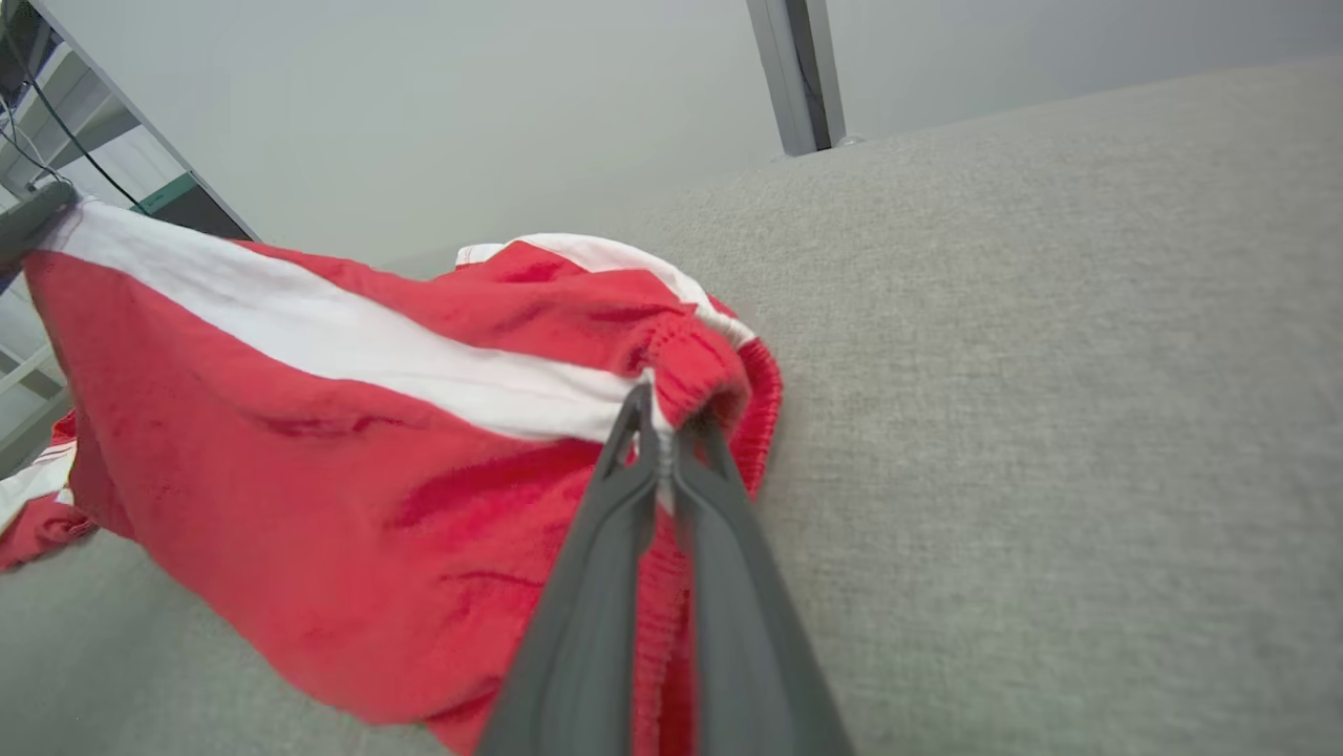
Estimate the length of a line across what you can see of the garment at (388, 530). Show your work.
True span ≈ 13.0 cm
Edges: (376, 720), (406, 280)
Apparent span = √((406 - 376)² + (720 - 280)²) = 441 px
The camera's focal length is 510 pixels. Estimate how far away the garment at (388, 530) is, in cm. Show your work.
Depth = focal length · true span / apparent span = 510 · 13.0 / 441 = 15.0 cm
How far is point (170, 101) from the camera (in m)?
0.786
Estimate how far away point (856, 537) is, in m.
0.127
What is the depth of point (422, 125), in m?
0.704
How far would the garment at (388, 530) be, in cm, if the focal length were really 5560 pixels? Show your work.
Depth = focal length · true span / apparent span = 5560 · 13.0 / 441 = 163.9 cm
